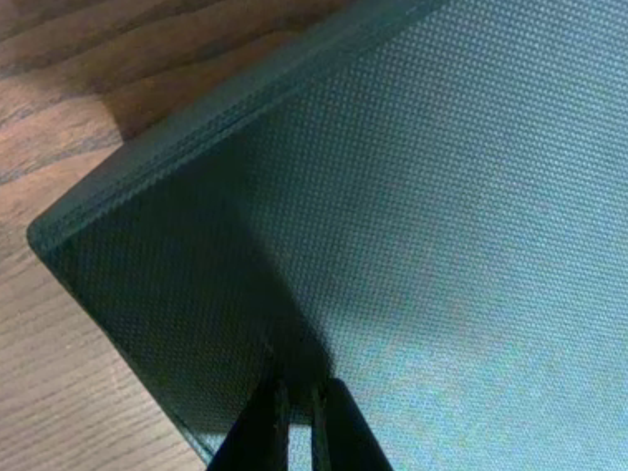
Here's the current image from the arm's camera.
what depth is the textured lid at [517, 216] at -> 9.0 centimetres
Say how far the textured lid at [517, 216] is from the point at [209, 234]. -> 5.0 centimetres
For this image, determine the depth of the point at [461, 160]. -> 8.5 centimetres
The point at [246, 173] nearer to the lens than the point at [30, 53]? -> yes
Do you think the point at [148, 118] or the point at [96, 369] is closer to the camera? -> the point at [148, 118]
